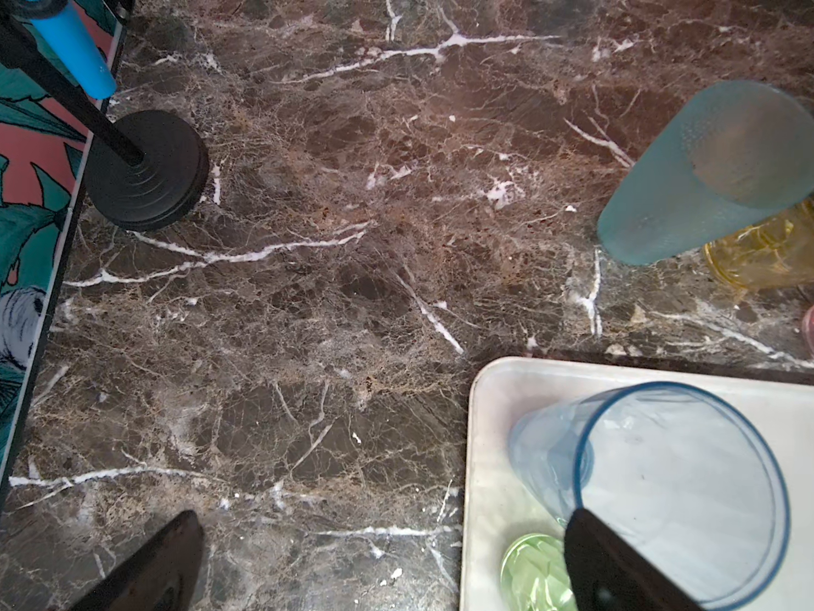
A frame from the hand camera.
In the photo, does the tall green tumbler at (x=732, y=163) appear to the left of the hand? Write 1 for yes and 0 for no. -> 0
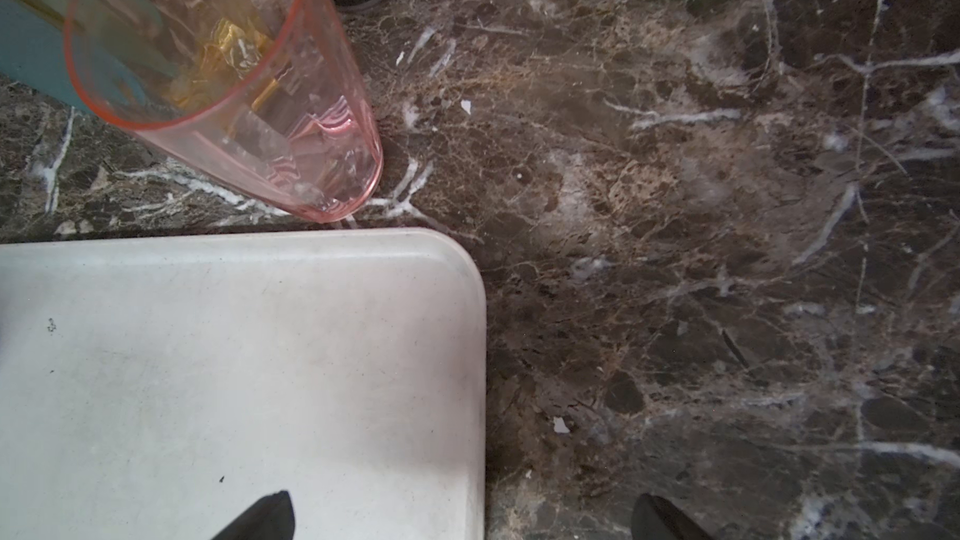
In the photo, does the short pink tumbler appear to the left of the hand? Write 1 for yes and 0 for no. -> 1
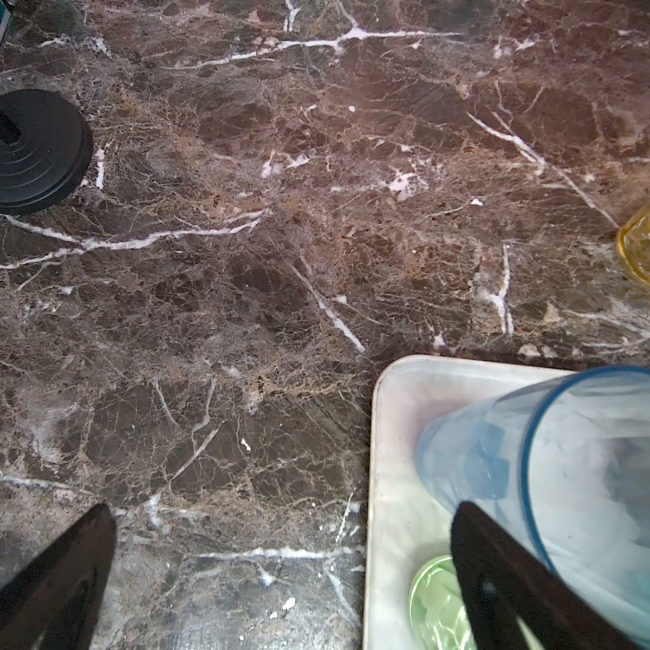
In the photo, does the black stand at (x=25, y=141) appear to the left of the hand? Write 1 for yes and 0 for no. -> 1
